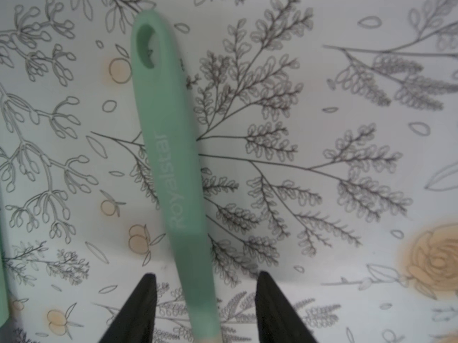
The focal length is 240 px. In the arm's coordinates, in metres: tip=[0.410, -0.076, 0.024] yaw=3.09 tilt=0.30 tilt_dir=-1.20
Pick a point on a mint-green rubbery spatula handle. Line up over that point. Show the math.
Mint-green rubbery spatula handle: at (168, 144)
Spot straight below the gripper: (202, 283)
Offset right in the image ≈ -0.013 m
Offset up in the image ≈ 0.053 m
Image right, in the arm's axes = (cos(yaw), sin(yaw)) = (cos(3.09), sin(3.09)) = (-0.999, 0.052)
Image up, in the arm's axes = (-sin(yaw), cos(yaw)) = (-0.052, -0.999)
Move = offset right × image right + offset up × image up = -0.013 × (-0.999, 0.052) + 0.053 × (-0.052, -0.999) = (0.010, -0.054) m
Target = tip + move = (0.410, -0.076) + (0.010, -0.054) = (0.420, -0.130) m
Length of the move = √(0.010² + (-0.054)²) = 0.055 m
Already lined up (within 0.02 m)? 0.055 ≥ 0.02, so no
